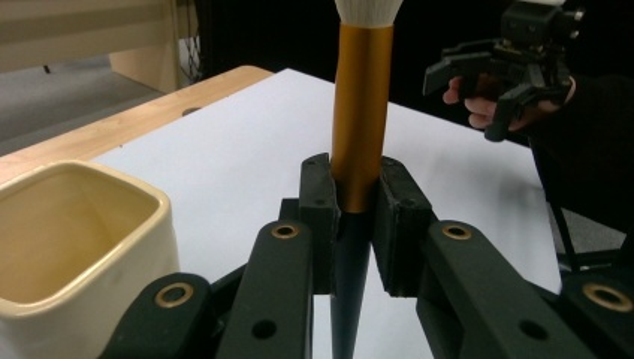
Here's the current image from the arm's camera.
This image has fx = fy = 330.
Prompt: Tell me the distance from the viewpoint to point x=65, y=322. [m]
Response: 0.130 m

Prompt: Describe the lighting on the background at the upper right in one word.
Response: Dark

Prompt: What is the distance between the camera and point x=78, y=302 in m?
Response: 0.131 m

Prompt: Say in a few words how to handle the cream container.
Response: Grip gently by the rim.

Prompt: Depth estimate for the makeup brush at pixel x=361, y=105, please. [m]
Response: 0.085 m

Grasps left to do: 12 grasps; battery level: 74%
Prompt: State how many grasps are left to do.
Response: There are 12 grasps left to do.

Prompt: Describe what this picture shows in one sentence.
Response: A black gripper holds an upright brush with a copper-colored band and a dark handle over a white-covered table, with a cream square container on the left and a person's hand in a black gripper device at the upper right.

